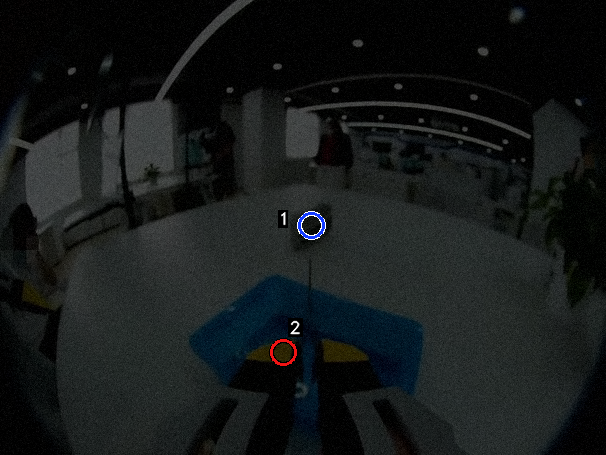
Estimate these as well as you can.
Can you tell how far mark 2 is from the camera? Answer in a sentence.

The estimated depth of mark 2 from the camera is 84 millimetres.

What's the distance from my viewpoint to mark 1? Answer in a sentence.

Mark 1 lies at roughly 387 millimetres from the camera.

